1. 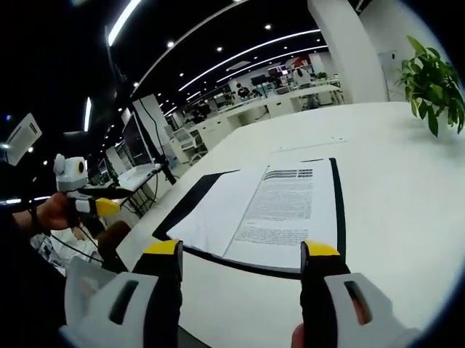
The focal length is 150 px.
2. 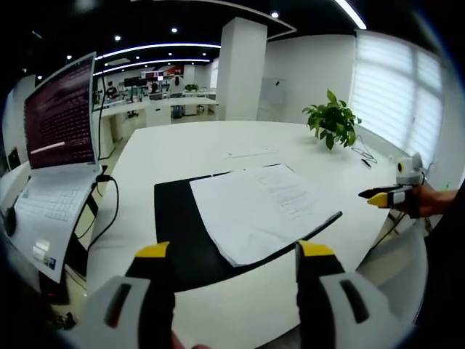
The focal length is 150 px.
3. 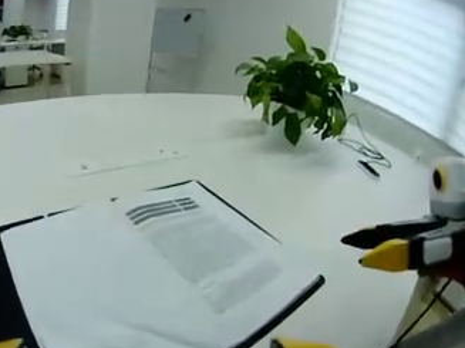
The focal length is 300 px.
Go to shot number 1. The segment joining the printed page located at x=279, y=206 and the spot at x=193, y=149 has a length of 338.3 cm.
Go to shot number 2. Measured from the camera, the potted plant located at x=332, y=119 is 77.5 cm away.
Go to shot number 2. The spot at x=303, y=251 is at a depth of 8.8 cm.
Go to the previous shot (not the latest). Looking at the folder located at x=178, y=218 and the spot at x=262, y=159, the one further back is the spot at x=262, y=159.
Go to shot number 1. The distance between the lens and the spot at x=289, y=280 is 17.2 cm.
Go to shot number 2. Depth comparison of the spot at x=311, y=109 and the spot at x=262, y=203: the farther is the spot at x=311, y=109.
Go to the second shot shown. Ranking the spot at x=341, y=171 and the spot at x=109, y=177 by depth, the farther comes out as the spot at x=341, y=171.
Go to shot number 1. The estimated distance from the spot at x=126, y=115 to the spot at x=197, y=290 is 542.2 cm.
